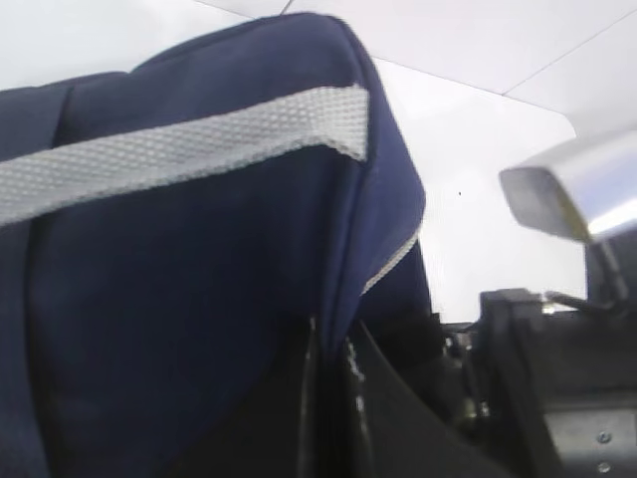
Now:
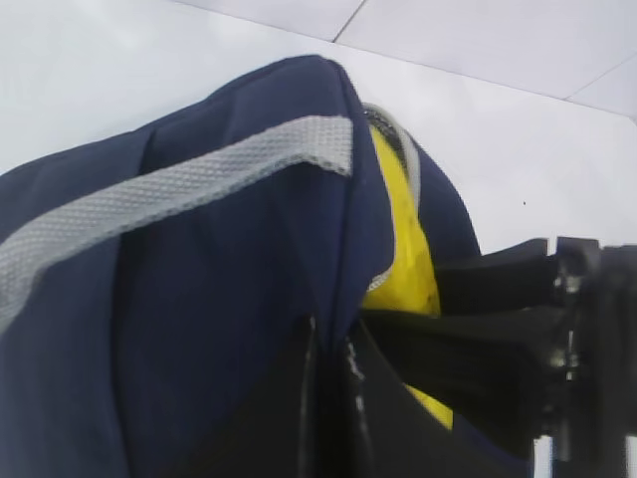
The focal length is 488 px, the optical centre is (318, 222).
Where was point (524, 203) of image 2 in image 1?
[460, 194]
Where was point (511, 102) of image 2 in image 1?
[451, 94]
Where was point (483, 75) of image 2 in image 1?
[424, 66]
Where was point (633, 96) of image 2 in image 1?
[567, 93]
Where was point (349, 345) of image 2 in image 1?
on the gripper
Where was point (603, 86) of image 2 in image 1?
[539, 82]
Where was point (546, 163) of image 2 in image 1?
[483, 156]
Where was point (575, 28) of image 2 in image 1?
[512, 23]
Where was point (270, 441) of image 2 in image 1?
on the gripper
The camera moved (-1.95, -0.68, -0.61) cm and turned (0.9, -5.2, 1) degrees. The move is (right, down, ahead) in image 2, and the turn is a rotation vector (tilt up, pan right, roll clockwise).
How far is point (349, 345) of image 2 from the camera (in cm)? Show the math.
Match in image 1: it moves with the camera, so can't triangulate
Depth by eye ~ 10.0 cm
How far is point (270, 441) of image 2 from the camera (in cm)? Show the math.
Match in image 1: it moves with the camera, so can't triangulate
Depth by eye ~ 6.8 cm
